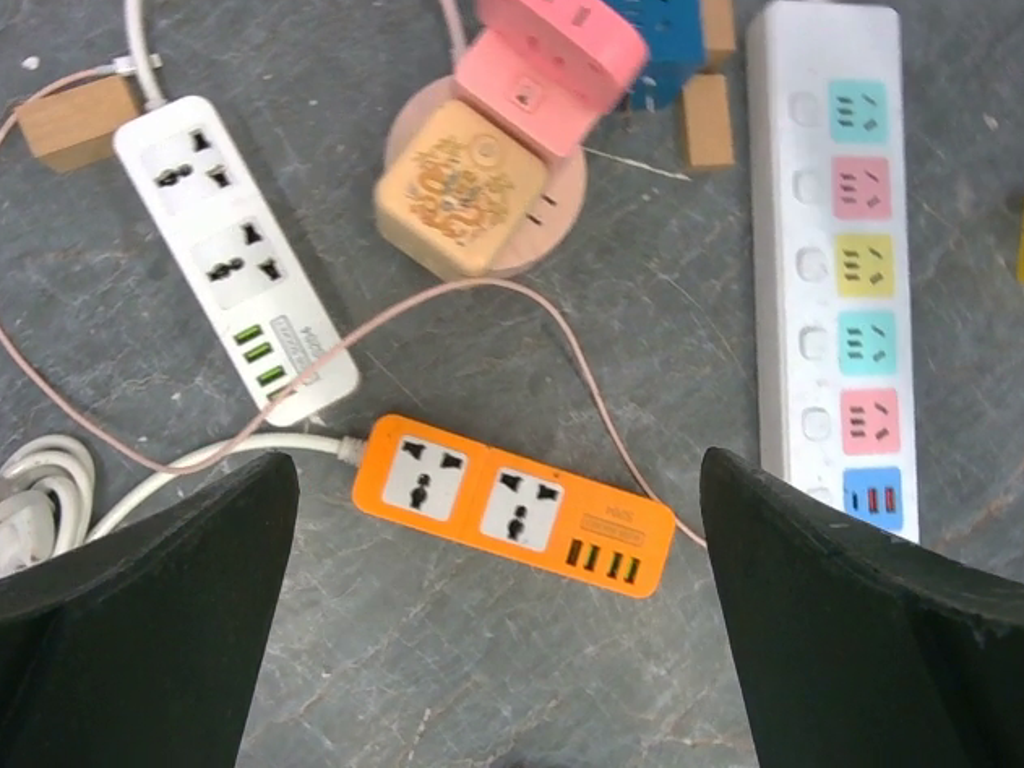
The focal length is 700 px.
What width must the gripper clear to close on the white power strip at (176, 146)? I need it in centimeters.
4.7
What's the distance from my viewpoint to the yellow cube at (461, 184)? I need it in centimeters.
28.5
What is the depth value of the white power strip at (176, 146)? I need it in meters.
0.324
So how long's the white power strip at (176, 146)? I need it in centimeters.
13.7
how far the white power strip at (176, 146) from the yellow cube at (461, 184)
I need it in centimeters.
14.3
